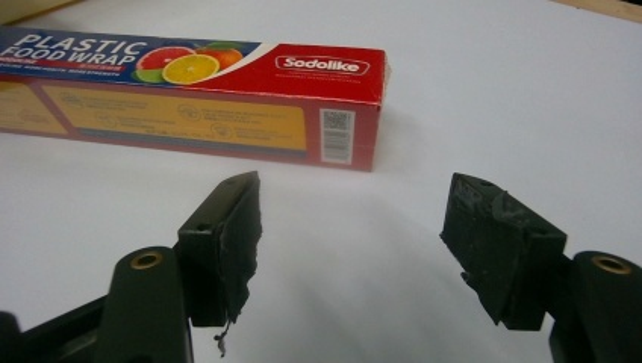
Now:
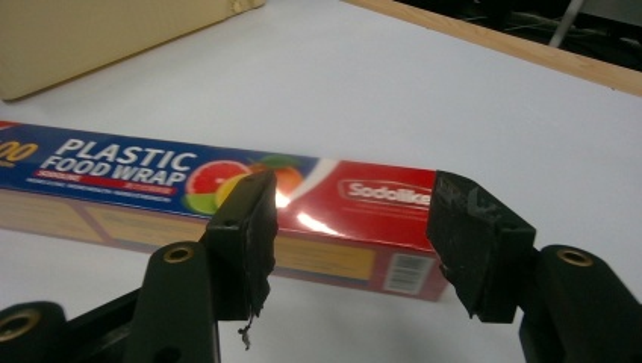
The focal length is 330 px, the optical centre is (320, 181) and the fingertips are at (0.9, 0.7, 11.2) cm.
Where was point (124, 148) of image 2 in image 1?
[80, 40]
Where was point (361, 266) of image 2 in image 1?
[295, 132]
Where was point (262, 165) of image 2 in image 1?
[207, 49]
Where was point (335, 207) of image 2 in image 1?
[268, 75]
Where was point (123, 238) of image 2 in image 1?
[84, 126]
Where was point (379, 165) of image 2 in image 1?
[314, 46]
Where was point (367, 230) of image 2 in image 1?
[295, 89]
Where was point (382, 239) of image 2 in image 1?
[308, 95]
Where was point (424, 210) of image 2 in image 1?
[351, 75]
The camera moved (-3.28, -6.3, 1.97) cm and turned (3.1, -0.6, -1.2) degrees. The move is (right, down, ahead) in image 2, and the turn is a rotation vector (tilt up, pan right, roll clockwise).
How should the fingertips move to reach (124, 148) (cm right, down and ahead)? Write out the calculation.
In image 1: (80, 40)
Lens distortion: small
Without the rotation = (80, 40) rotated by (-3.1, 0.6, 1.2) degrees = (93, 57)
Parallax in y = 57 - 148 = -91 px
Pixels from centre = 57 - 181 = -124 px
Depth = (focal length * move down - pixels from centre * move ahead) / parallax = (330 * (-6.3) - (-124) * 1.97) / (-91) = (-2079 - (-244.28)) / (-91) = -1834.72 / (-91) = 20.2 cm
Right of the camera = (x - centre x) * depth / focal length = (124 - 320) * 20.2 / 330 = -12.0 cm
Down from the camera = (y - centre y) * depth / focal length = (148 - 181) * 20.2 / 330 = -2.0 cm
From the fingertips = (right, down, depth) - fingertips = (-12.0, -2.0, 20.2) - (0.9, 0.7, 11.2) = (-12.9, -2.7, 9.0) cm
Would closing now pinch that exact spot? no
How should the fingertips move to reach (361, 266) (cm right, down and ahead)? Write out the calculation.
In image 1: (295, 132)
Lens distortion: small
Without the rotation = (295, 132) rotated by (-3.1, 0.6, 1.2) degrees = (299, 150)
Parallax in y = 150 - 266 = -116 px
Pixels from centre = 150 - 181 = -31 px
Depth = (focal length * move down - pixels from centre * move ahead) / parallax = (330 * (-6.3) - (-31) * 1.97) / (-116) = (-2079 - (-61.07)) / (-116) = -2017.93 / (-116) = 17.4 cm
Right of the camera = (x - centre x) * depth / focal length = (361 - 320) * 17.4 / 330 = 2.2 cm
Down from the camera = (y - centre y) * depth / focal length = (266 - 181) * 17.4 / 330 = 4.5 cm
From the fingertips = (right, down, depth) - fingertips = (2.2, 4.5, 17.4) - (0.9, 0.7, 11.2) = (1.3, 3.8, 6.2) cm
Would closing now pinch that exact spot? no
